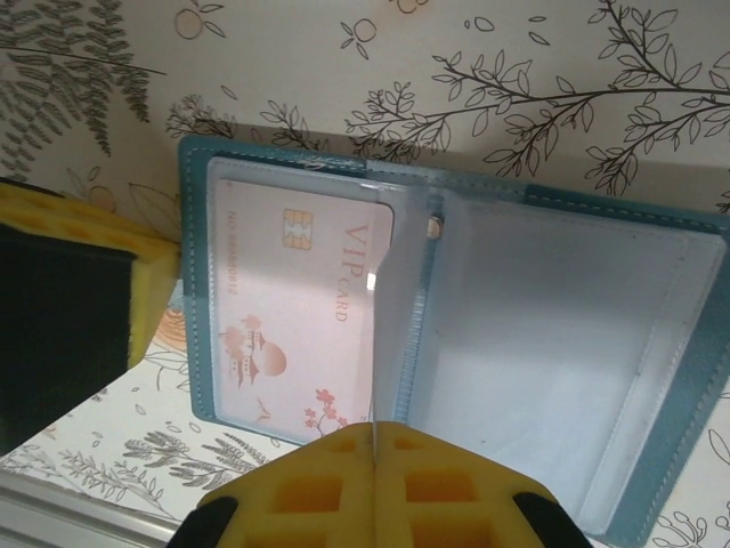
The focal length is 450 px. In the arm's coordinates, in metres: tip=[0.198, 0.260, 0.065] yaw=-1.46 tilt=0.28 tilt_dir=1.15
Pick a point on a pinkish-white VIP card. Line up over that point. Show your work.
Pinkish-white VIP card: at (298, 256)
Spot straight below the gripper: (409, 341)
Gap right in the image ≈ -0.034 m
Gap up in the image ≈ 0.027 m
Image right, in the arm's axes = (cos(yaw), sin(yaw)) = (cos(-1.46), sin(-1.46)) = (0.111, -0.994)
Image up, in the arm's axes = (-sin(yaw), cos(yaw)) = (0.994, 0.111)
Move = gap right × image right + gap up × image up = -0.034 × (0.111, -0.994) + 0.027 × (0.994, 0.111) = (0.023, 0.037) m
Goal = tip + move = (0.198, 0.260) + (0.023, 0.037) = (0.221, 0.297) m
Length of the move = √(0.023² + 0.037²) = 0.044 m
Lined up before the move (within 0.02 m)? 0.044 ≥ 0.02, so no
